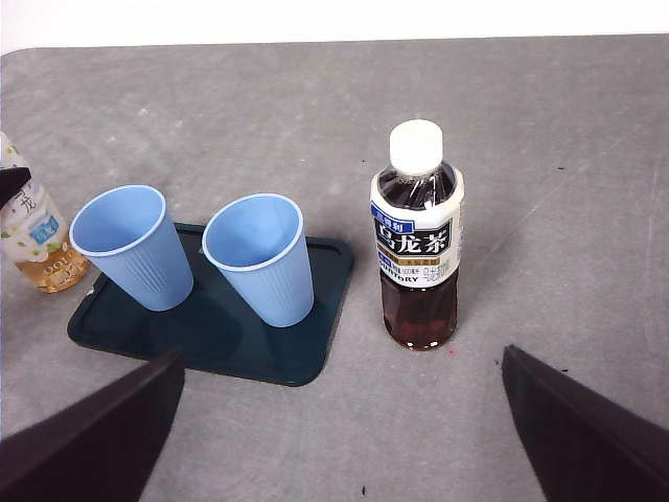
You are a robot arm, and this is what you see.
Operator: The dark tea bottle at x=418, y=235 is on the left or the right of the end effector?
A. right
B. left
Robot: A
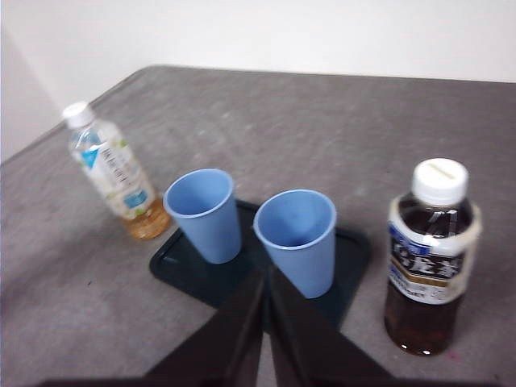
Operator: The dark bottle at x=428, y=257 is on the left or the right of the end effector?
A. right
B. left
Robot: A
